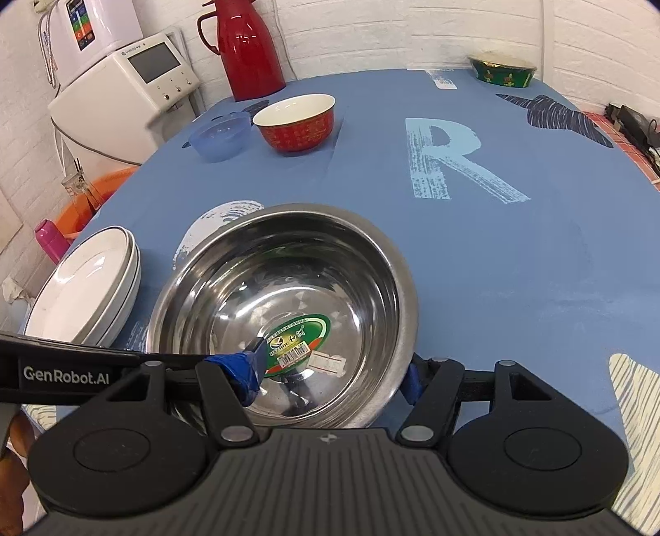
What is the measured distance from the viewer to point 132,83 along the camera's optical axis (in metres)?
0.523

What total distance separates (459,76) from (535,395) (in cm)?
71.6

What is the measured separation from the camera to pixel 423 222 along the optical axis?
0.812ft

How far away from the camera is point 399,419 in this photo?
13.9cm

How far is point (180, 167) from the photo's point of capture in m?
0.442

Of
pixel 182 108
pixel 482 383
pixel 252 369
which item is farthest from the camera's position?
pixel 182 108

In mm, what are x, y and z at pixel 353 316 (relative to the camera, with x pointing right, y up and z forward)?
(13, -25, 161)

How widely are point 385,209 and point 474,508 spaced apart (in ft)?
0.829

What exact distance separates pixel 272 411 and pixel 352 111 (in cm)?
45.7

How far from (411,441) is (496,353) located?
0.140 metres

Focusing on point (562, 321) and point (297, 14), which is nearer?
point (562, 321)

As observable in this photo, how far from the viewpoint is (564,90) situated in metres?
0.538

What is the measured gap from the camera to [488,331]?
0.568 feet

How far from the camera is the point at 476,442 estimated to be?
4.9 cm

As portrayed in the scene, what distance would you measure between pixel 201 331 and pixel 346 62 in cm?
75.8

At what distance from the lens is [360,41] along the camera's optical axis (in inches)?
23.85

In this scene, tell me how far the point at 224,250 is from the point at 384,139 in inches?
10.97

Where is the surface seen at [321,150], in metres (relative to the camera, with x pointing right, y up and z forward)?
(-0.011, 0.150, 0.370)

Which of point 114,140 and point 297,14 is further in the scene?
point 114,140

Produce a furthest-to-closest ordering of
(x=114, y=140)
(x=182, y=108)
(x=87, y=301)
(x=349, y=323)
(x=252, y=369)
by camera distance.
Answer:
(x=182, y=108), (x=114, y=140), (x=87, y=301), (x=349, y=323), (x=252, y=369)

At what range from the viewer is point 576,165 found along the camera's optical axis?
27.0 centimetres

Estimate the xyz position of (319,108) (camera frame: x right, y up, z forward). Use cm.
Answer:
(-1.4, 21.7, 37.8)

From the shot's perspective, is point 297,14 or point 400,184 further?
point 297,14
